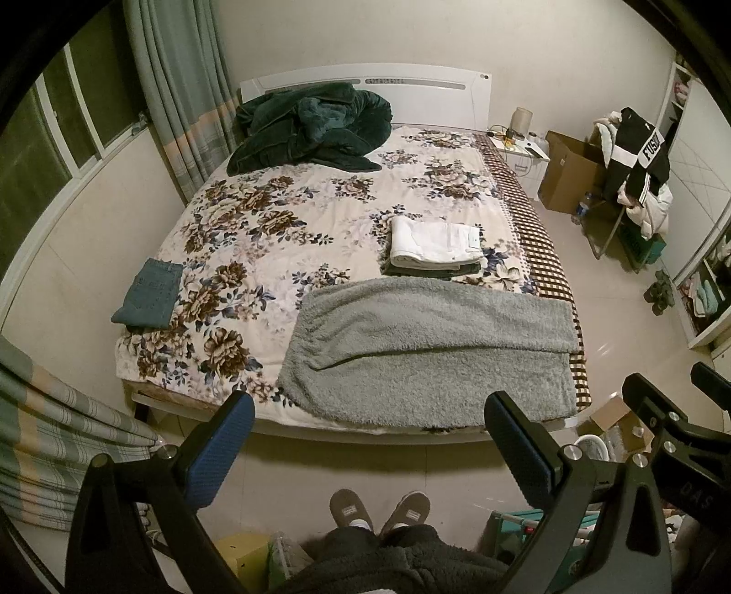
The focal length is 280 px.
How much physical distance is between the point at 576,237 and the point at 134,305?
9.132 ft

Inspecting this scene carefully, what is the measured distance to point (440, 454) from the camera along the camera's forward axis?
1011 mm

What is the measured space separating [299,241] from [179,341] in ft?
1.830

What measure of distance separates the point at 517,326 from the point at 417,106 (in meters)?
1.709

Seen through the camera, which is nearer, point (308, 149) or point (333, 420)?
point (333, 420)

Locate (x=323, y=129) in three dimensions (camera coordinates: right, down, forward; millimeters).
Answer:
(-236, -917, 1189)

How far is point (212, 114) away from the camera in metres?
1.312

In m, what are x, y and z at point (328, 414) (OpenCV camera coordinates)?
(-0.105, 0.264, 0.678)

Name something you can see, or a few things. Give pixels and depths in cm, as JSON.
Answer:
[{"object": "flowery cream bedspread", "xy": [274, 220], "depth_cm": 105.0}, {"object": "folded teal cloth", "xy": [149, 295], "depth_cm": 82.2}, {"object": "fluffy grey towel", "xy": [430, 347], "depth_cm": 74.7}]

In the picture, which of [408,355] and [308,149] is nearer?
[408,355]

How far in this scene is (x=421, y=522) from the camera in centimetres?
83.6

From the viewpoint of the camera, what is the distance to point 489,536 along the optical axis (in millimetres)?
790

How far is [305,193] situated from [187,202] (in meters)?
0.923

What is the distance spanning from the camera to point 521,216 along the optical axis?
1.047 meters

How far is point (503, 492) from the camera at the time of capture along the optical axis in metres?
0.892

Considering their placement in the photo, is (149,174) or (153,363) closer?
(153,363)

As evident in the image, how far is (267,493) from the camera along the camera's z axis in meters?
0.923

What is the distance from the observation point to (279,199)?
3.697ft
